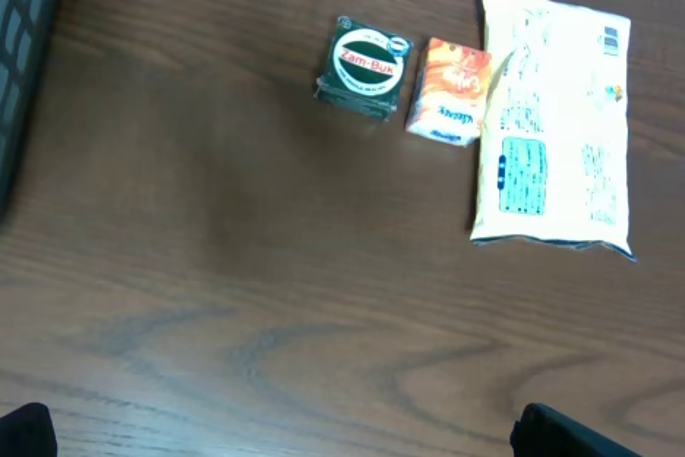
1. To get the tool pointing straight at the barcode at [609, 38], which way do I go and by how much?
You'd go 264 mm to the right and 69 mm up.
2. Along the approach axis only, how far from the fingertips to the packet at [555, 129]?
302 mm along the approach axis.
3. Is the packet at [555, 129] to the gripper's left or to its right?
That's right.
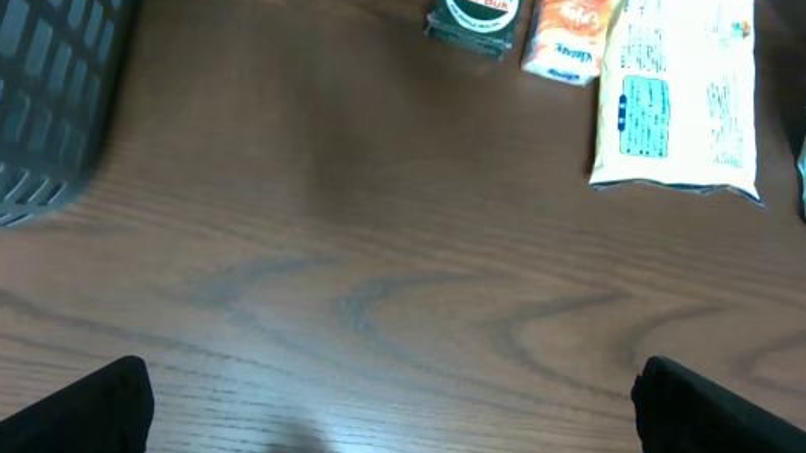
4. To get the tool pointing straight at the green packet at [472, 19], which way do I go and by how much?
You'd go 60 mm to the right and 38 mm up.
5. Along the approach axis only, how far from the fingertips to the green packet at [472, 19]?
314 mm along the approach axis.
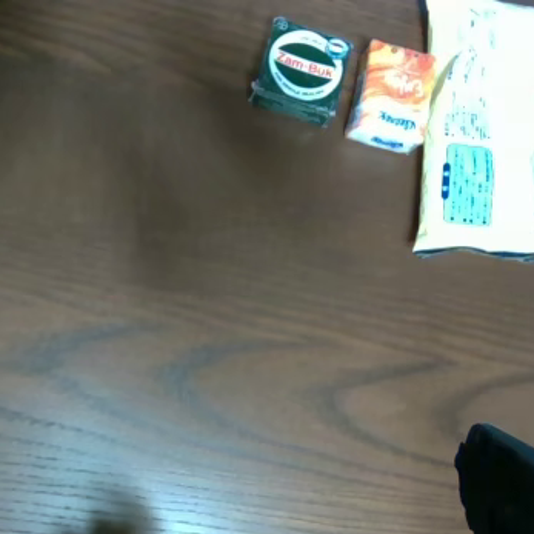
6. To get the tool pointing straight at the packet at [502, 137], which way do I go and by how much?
You'd go 212 mm to the right and 5 mm up.
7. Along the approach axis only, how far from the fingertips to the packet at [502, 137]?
301 mm along the approach axis.
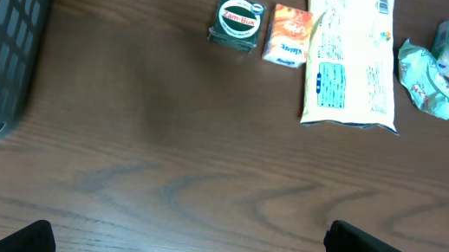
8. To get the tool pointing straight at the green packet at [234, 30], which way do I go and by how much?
You'd go 60 mm to the right and 38 mm up.
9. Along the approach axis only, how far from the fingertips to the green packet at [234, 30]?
314 mm along the approach axis.
